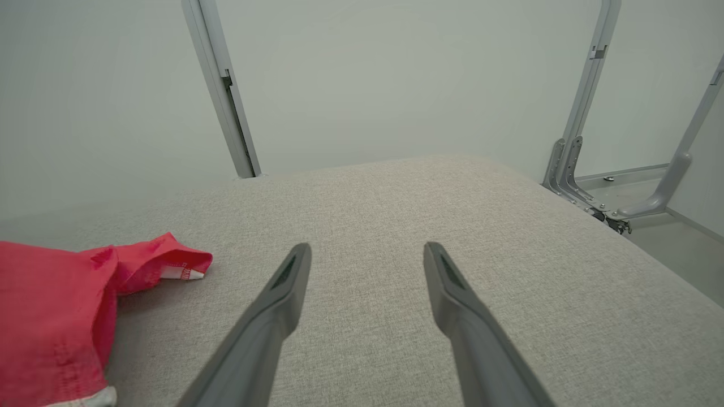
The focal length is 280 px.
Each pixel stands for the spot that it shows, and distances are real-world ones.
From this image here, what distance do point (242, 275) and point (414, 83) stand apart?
690 millimetres

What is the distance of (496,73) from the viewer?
2.490 feet

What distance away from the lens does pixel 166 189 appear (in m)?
0.762

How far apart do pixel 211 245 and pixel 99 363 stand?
14.5 cm

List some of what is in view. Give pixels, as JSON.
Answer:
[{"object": "garment", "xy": [63, 310]}]

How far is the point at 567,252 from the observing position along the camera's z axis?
0.259 meters

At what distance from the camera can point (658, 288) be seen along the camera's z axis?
0.723ft

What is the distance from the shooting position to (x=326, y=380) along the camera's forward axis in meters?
0.174

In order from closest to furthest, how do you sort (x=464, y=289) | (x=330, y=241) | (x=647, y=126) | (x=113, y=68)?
1. (x=464, y=289)
2. (x=330, y=241)
3. (x=113, y=68)
4. (x=647, y=126)

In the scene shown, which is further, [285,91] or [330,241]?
[285,91]

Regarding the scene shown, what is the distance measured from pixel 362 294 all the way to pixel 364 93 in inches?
25.34

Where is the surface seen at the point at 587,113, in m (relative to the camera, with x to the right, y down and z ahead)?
(0.720, -0.366, 0.872)

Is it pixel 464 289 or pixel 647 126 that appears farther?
pixel 647 126

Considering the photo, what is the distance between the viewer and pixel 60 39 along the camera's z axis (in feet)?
1.792

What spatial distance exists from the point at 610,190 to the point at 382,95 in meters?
1.015

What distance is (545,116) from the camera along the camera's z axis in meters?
0.852

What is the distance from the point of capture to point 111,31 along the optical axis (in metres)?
0.560

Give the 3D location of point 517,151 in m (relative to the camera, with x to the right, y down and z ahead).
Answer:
(0.506, -0.247, 0.907)
